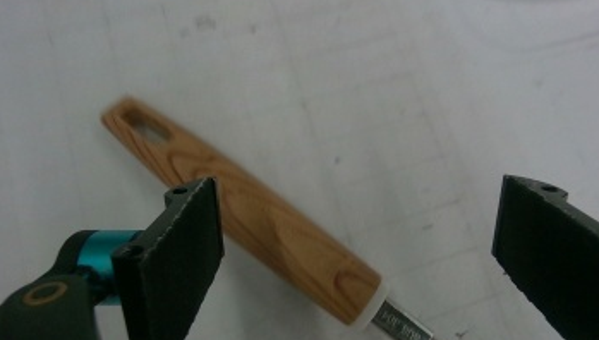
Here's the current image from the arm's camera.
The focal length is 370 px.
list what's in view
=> A utensil with a wood-grain handle, a pale marked surface, two dark gripper jaws and a teal cylindrical part.
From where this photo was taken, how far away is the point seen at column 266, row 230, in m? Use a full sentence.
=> In this image, the depth of the point seen at column 266, row 230 is roughly 0.115 meters.
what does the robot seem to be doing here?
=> It looks like the open gripper is being lined up to grasp something on the surface, though it isn't holding anything yet.
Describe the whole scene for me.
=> The camera looks down at a pale, scuffed surface with faint grid lines. A utensil with a wood-grain handle lies diagonally across it, its metal end running out of the bottom of the frame. Dark gripper jaws show at the left and right, with a teal cylindrical part by the left one.
